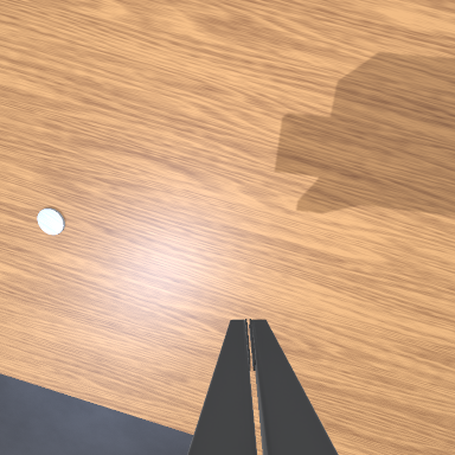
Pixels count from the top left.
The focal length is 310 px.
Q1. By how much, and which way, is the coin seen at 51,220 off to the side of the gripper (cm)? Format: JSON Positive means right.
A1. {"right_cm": -12.4}

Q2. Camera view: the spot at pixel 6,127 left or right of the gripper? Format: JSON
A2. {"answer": "left"}

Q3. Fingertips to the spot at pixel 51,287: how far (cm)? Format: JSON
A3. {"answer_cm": 16.3}

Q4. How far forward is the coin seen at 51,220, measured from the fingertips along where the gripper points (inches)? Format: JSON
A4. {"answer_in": 3.3}

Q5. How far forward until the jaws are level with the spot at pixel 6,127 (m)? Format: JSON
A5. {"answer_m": 0.100}

